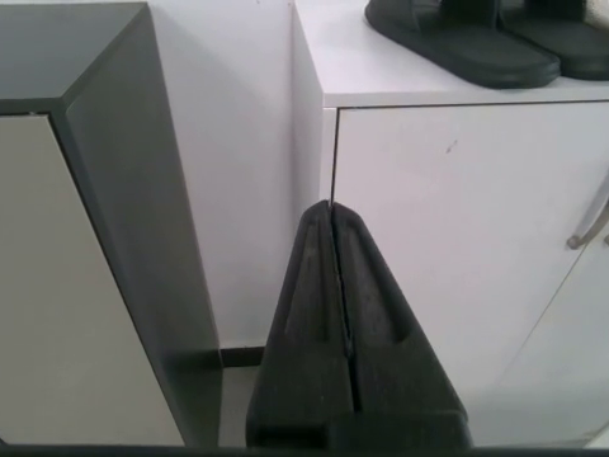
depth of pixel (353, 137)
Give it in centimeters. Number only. 27.0
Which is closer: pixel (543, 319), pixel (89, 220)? pixel (89, 220)
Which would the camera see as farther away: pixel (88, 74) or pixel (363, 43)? pixel (363, 43)
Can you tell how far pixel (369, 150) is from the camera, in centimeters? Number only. 27.8
